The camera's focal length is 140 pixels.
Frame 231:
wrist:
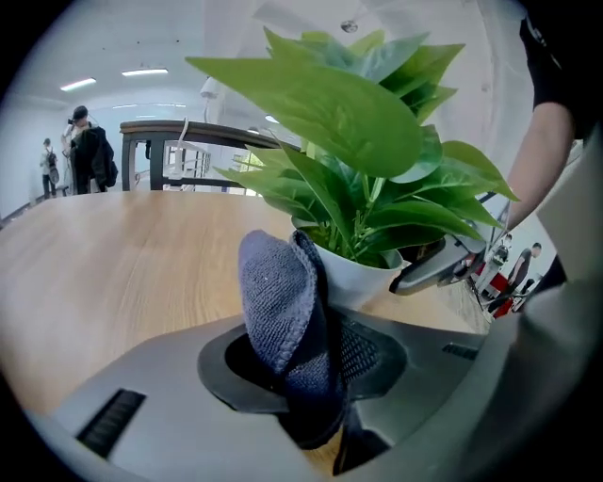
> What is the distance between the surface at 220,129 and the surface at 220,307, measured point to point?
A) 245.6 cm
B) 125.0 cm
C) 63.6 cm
C
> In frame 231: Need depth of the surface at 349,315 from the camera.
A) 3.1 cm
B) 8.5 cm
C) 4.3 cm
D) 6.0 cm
B
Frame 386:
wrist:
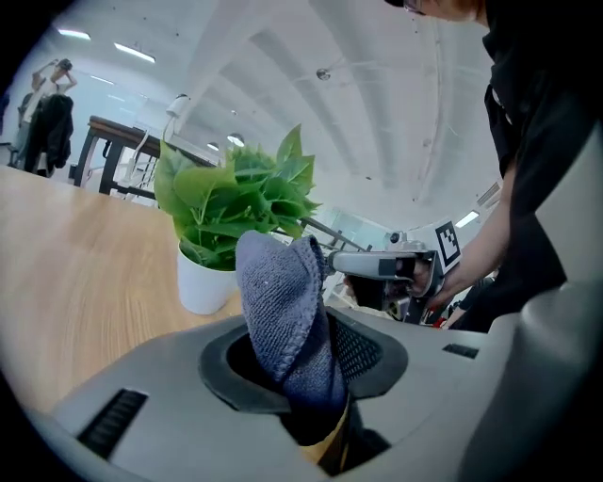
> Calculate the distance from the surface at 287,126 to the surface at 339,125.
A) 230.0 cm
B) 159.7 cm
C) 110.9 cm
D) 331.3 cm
B
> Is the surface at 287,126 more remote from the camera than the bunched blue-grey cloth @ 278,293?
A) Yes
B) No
A
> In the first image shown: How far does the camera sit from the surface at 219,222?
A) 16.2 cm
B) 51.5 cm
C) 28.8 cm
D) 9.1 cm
C
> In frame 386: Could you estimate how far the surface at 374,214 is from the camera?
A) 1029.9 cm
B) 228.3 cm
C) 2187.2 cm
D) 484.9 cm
D
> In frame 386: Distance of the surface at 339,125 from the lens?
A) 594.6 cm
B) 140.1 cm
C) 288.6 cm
C
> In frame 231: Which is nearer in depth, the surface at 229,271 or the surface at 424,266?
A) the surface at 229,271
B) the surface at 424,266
B
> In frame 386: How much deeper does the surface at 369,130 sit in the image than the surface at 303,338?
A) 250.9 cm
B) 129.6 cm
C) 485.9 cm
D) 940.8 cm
A
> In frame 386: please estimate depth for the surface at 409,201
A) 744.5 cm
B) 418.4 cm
B
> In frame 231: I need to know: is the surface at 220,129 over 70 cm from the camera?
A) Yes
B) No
B
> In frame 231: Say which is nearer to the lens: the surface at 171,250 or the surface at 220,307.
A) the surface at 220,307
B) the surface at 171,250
A
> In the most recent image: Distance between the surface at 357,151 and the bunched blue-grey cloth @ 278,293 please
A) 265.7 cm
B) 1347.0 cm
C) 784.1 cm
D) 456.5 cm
D
